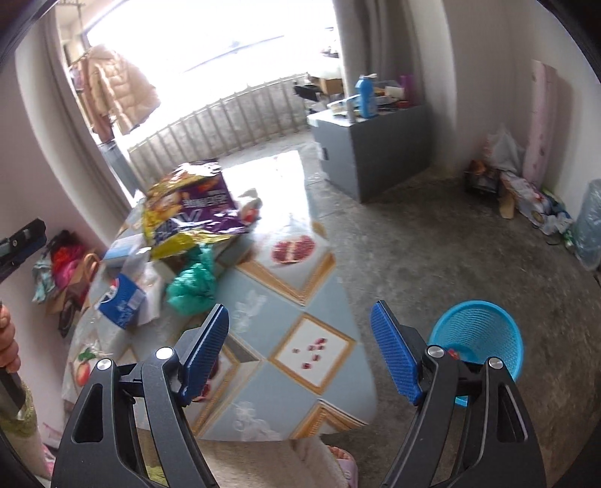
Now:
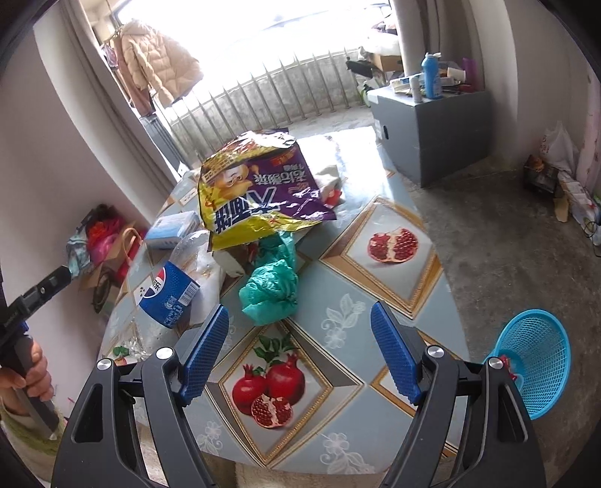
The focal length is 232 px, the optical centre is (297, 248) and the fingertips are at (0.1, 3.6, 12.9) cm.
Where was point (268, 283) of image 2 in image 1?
[187, 281]
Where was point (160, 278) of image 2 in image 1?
[114, 286]
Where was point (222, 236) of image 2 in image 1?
[158, 249]
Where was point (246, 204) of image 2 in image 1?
[176, 223]
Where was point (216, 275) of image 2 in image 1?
[158, 284]
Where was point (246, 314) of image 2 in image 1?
[171, 305]
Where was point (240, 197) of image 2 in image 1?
[171, 218]
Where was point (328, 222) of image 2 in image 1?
[243, 235]
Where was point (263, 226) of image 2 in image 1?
[187, 240]
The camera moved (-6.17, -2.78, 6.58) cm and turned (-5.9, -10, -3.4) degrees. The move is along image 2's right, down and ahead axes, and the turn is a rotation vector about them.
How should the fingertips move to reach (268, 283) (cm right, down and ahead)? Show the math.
Match in image 1: (187, 281)
Lens distortion: too large to triangulate
Depth ≈ 21.7 cm
Right of the camera = (x - centre x) × depth / focal length = (268 - 297) × 21.7 / 232 = -2.7 cm
Down from the camera = (y - centre y) × depth / focal length = (283 - 248) × 21.7 / 232 = 3.3 cm
From the fingertips = (right, down, depth) - fingertips = (-2.7, 3.3, 21.7) - (0.1, 3.6, 12.9) = (-2.8, -0.3, 8.8) cm
If I closed now, would that point be between the fingertips? no
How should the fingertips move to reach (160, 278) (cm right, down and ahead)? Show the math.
Match in image 1: (114, 286)
Lens distortion: too large to triangulate
Depth ≈ 27.4 cm
Right of the camera ≈ -18.7 cm
Down from the camera ≈ 4.1 cm
From the fingertips = (right, down, depth) - fingertips = (-18.7, 4.1, 27.4) - (0.1, 3.6, 12.9) = (-18.8, 0.5, 14.5) cm
If I closed now, would that point be between the fingertips? no
